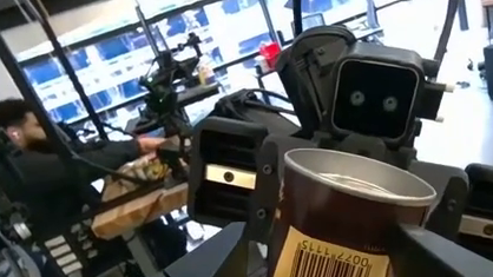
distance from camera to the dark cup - 0.100 m.
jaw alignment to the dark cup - Right: 0.004 m, then up: 0.016 m.
